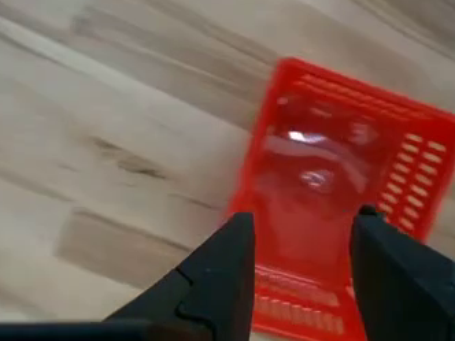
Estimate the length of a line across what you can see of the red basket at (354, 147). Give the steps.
True size: about 15.3 cm
Edges: (287, 337), (376, 88)
Size in pixels = sqrt((376 - 287)^2 + (337 - 88)^2) = 264 px
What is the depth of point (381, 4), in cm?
28.5
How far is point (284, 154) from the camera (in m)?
0.296
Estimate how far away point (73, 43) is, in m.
0.274
